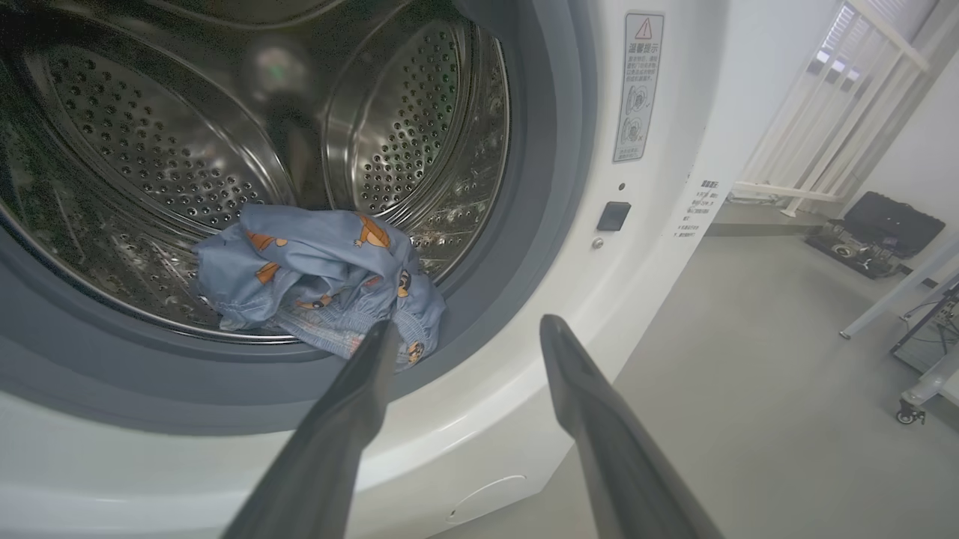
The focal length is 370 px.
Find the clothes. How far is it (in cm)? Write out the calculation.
Location: (315, 277)
Endpoints: (195, 248), (445, 308)
Size in pixels = √((445 - 195)² + (308 - 248)²) = 257 px
Physical size ≈ 18.1 cm
Distance from the camera = focal length × physical size / size in pixels = 370 × 18.1 / 257 = 26.1 cm
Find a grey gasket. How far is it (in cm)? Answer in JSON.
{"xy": [554, 149], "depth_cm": 20.9}
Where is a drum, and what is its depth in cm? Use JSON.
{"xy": [149, 135], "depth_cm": 40.5}
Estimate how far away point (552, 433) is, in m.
0.407
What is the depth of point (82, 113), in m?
0.367
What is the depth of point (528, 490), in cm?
50.0
